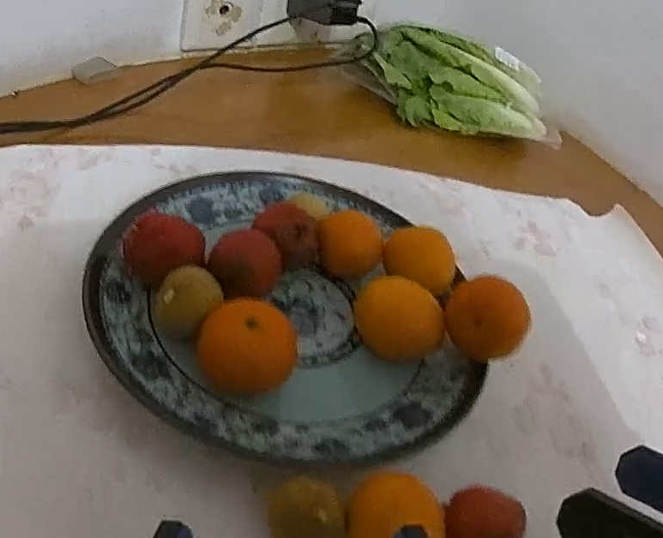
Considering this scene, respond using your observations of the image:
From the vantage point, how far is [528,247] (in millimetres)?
342

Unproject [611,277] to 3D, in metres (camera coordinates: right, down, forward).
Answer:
(0.205, -0.005, 0.351)

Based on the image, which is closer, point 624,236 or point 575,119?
point 624,236

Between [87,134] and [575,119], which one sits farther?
[575,119]

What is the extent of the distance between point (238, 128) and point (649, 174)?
51.2cm

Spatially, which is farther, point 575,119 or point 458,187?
point 575,119

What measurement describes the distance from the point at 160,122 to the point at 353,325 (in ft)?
0.738

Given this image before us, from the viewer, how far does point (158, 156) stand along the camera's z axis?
0.314 meters

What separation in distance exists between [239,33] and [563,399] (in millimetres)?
451

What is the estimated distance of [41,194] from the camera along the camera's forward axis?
25.9 centimetres

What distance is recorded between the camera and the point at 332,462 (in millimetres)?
161

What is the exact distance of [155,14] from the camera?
43.1 centimetres

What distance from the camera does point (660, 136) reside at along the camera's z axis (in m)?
0.557

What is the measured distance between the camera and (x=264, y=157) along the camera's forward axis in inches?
13.44

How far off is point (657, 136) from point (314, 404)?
600 millimetres

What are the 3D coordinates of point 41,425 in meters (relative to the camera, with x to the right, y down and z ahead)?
(-0.101, 0.050, 0.159)

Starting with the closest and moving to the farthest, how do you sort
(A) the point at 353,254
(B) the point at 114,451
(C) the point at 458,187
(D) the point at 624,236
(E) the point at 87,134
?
(B) the point at 114,451
(A) the point at 353,254
(E) the point at 87,134
(C) the point at 458,187
(D) the point at 624,236

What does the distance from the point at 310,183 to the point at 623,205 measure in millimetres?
396

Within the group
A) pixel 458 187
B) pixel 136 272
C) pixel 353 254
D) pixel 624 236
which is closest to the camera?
pixel 136 272

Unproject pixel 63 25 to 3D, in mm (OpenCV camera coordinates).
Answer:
(-212, -220, 372)

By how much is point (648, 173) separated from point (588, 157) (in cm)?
8.5

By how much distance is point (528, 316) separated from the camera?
204 millimetres

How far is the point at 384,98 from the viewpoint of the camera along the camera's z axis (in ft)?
1.545
